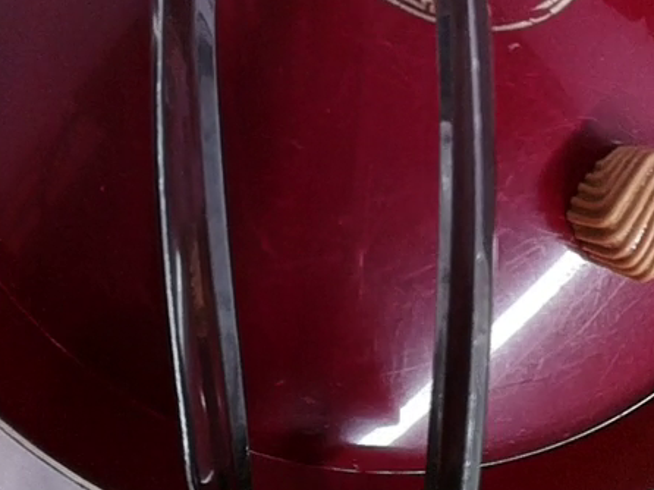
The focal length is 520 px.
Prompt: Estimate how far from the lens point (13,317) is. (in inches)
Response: 4

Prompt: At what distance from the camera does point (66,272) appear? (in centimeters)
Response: 11

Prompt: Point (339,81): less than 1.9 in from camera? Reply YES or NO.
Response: NO.

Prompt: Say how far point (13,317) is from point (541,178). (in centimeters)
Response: 12

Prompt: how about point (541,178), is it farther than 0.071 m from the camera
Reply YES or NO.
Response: YES.

